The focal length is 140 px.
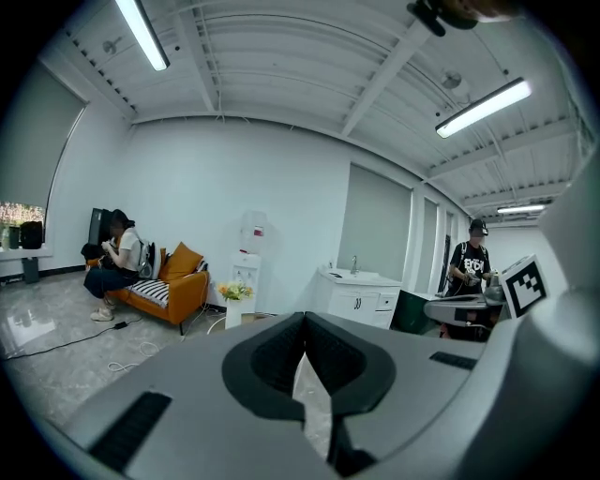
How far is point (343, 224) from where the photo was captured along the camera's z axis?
78.91 inches

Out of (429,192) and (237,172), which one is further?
(429,192)

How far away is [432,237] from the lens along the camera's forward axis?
2514mm

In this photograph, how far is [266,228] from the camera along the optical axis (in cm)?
171.7

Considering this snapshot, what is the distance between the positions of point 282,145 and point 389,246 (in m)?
2.31

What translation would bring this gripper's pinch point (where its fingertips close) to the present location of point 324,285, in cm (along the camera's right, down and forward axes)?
(25.2, 44.7, 147.9)

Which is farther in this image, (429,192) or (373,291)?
(429,192)

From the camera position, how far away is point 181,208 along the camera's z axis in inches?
58.95

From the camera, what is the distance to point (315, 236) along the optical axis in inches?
72.10

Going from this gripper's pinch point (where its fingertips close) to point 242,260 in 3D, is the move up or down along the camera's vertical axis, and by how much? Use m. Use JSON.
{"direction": "down", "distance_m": 0.128}

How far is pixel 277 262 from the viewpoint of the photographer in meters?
1.74

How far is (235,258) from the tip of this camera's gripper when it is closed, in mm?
1433

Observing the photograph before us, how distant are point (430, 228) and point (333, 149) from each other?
2.68 metres

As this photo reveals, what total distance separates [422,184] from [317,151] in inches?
90.14

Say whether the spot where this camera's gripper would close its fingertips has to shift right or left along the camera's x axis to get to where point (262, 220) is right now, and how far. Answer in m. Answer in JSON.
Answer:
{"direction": "left", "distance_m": 0.444}

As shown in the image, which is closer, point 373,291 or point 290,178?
point 373,291

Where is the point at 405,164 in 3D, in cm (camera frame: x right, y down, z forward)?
(175.9, -133.1, 192.8)

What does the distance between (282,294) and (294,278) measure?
26.2 centimetres

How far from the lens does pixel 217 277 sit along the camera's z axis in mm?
1600

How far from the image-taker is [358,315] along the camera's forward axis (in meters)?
1.44

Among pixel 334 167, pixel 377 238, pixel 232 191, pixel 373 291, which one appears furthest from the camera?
pixel 377 238

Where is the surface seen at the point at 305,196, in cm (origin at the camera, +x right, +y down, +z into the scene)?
(3.6, -60.3, 180.6)

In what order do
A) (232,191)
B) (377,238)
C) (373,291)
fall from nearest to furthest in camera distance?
1. (373,291)
2. (232,191)
3. (377,238)

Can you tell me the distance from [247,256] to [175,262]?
949mm

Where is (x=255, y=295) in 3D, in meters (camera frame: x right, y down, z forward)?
(-0.494, 0.565, 1.401)

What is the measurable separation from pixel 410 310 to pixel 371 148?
2463 millimetres

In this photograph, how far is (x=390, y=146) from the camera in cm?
183.1
